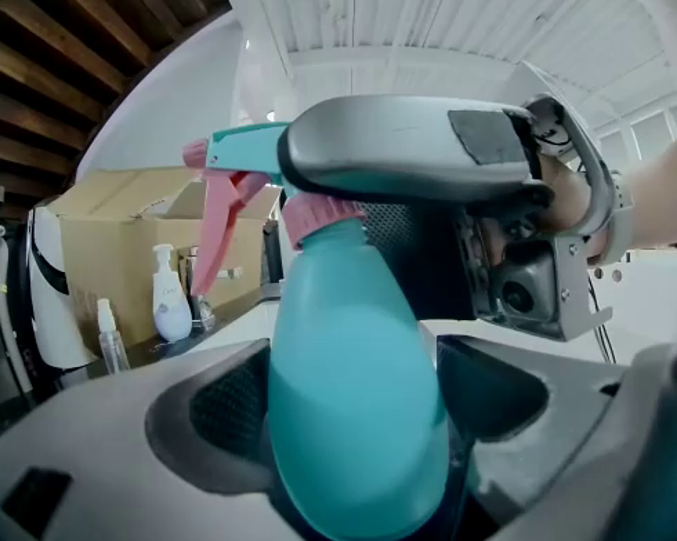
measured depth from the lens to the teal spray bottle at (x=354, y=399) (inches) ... 2
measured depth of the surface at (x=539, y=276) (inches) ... 3
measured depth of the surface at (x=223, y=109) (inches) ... 36
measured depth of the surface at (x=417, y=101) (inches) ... 2
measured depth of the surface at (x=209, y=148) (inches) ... 3
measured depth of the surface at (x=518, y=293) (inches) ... 4
